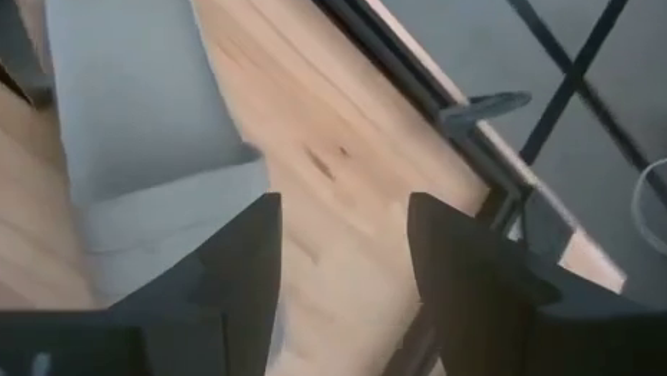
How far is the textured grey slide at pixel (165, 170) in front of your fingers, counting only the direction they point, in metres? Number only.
0.124
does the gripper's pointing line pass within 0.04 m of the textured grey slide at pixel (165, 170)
no
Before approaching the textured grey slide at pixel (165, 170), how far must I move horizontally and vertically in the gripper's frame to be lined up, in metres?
left 0.085 and down 0.050
